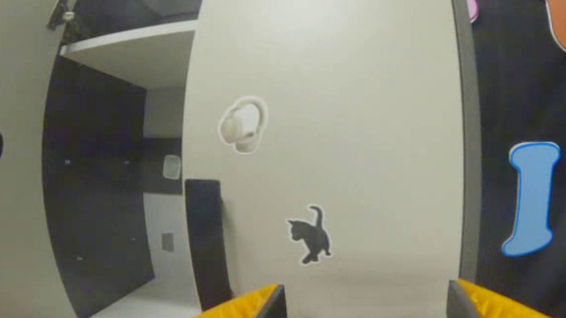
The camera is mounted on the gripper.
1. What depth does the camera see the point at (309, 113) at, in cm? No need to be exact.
26 cm.
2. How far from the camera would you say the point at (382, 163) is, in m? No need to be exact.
0.25 m.
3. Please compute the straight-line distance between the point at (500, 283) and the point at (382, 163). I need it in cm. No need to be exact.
60 cm.
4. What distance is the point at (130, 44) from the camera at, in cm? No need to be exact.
37 cm.
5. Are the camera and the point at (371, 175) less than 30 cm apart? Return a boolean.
True
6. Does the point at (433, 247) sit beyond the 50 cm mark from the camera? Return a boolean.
False
